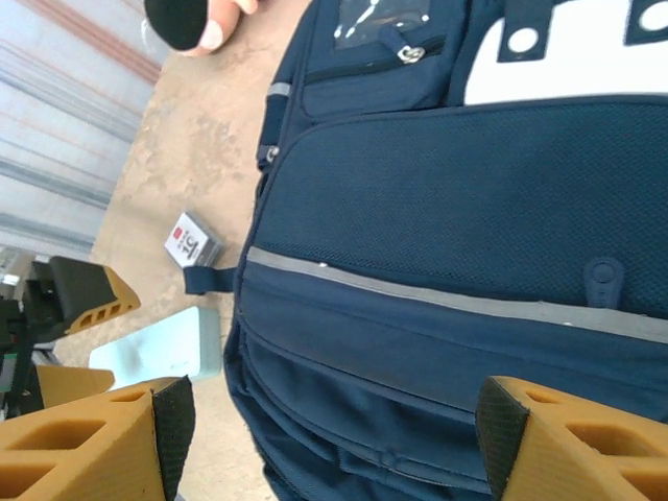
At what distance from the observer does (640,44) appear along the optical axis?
19.4 cm

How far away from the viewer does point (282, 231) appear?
0.831 ft

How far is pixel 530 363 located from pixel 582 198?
7.5 centimetres

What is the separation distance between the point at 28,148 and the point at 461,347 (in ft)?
2.140

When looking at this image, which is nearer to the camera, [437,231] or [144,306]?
[437,231]

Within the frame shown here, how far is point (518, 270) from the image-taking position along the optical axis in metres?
0.181

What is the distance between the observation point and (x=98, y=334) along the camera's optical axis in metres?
0.526

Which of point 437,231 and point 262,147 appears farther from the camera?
point 262,147

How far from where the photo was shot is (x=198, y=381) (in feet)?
1.279

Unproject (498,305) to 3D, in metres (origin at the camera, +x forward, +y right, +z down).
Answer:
(0.178, 0.071, 0.024)

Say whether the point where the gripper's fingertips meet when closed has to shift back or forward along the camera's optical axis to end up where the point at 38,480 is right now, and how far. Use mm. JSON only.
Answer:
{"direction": "back", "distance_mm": 36}

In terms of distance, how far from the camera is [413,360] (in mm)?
195

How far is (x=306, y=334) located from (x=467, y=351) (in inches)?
3.51

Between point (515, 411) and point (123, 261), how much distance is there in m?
0.555

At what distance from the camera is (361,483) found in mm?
209

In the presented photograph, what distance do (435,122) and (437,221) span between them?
6.0 centimetres

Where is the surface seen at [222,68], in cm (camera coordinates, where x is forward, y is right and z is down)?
(51.5, -14.3, -23.0)

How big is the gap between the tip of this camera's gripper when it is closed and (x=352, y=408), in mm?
124

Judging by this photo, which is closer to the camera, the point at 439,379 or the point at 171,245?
the point at 439,379

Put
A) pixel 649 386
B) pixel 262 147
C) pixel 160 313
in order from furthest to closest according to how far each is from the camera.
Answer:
pixel 160 313
pixel 262 147
pixel 649 386

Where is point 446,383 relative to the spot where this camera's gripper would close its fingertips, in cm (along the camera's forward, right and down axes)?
(8.8, 4.8, 2.4)

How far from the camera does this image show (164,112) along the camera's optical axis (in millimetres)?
578

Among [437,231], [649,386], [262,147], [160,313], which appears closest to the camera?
[649,386]

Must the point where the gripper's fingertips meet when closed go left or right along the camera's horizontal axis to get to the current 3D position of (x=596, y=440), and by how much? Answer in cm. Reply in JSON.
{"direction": "right", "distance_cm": 4.5}

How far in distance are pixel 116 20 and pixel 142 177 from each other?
0.870 ft

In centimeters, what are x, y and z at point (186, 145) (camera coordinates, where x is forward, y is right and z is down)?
(51.8, -19.0, -13.2)

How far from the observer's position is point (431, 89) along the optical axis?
24.8 centimetres
